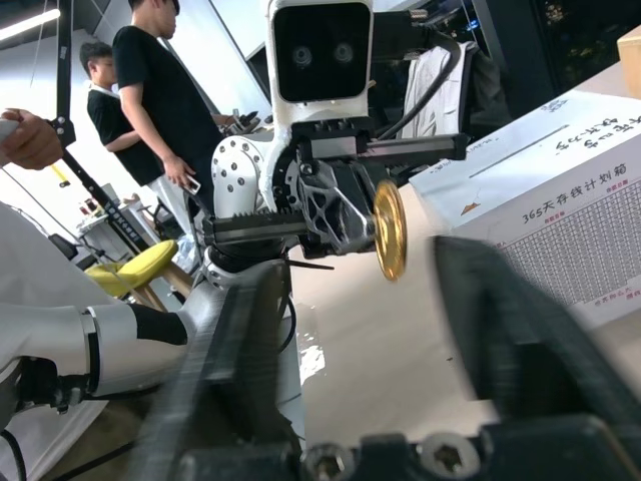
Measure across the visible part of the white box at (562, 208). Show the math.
Real size ≈ 18.2 cm
Opposite edges: (515, 121), (621, 316)
Apparent size = √((621 − 515)² + (316 − 121)²) = 222 px
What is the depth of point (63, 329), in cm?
29.9
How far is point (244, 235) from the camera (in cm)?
18.7
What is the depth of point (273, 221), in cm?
18.7
